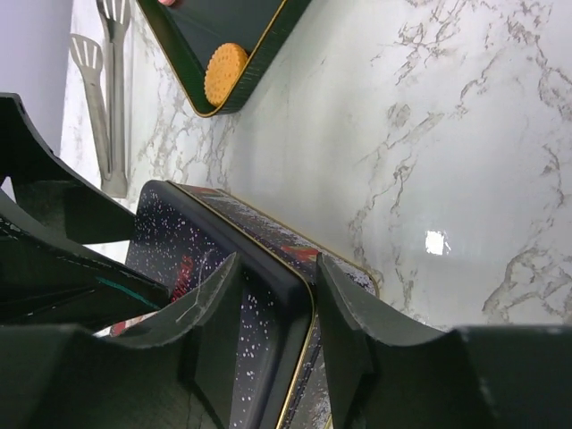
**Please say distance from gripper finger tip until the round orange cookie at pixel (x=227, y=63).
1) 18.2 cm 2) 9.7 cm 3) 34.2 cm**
1) 18.2 cm

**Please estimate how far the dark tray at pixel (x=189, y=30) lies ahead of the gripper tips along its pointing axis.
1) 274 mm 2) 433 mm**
1) 274 mm

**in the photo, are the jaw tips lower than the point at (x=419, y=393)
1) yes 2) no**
2) no

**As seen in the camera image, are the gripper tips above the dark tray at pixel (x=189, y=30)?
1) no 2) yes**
1) no

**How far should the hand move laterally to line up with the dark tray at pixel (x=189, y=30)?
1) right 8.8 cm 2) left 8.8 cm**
2) left 8.8 cm

